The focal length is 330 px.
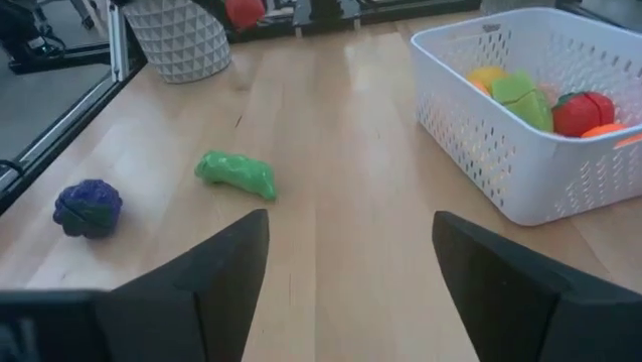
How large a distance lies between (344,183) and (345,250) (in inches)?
2.91

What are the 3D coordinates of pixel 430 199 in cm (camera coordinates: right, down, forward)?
(9.2, 1.5, 27.4)

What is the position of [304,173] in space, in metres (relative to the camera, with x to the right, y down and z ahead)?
(-0.016, -0.007, 0.317)

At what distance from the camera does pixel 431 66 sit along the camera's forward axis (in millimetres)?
281

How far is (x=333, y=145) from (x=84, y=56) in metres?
0.61

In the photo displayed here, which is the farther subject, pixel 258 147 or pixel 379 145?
pixel 258 147

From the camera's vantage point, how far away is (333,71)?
47.7 cm

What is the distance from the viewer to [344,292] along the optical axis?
22.2cm

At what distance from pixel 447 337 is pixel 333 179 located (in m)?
0.16

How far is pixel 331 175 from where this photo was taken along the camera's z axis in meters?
0.31

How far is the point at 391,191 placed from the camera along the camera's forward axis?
0.936 ft

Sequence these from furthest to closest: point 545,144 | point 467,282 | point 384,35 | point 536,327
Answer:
point 384,35 > point 545,144 > point 467,282 > point 536,327

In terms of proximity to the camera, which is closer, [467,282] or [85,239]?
[467,282]

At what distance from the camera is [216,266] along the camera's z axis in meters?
0.07

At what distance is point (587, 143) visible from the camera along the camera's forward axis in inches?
6.98

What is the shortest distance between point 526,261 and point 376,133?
0.939 feet

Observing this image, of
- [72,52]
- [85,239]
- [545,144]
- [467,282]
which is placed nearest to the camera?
[467,282]

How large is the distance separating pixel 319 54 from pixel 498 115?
1.222ft

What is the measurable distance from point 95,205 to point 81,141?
0.21 meters

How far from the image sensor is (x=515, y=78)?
292 mm

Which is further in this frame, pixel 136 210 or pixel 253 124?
pixel 253 124

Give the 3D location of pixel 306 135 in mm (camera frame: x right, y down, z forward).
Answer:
(-16, -51, 365)

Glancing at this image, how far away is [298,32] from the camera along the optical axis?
594mm
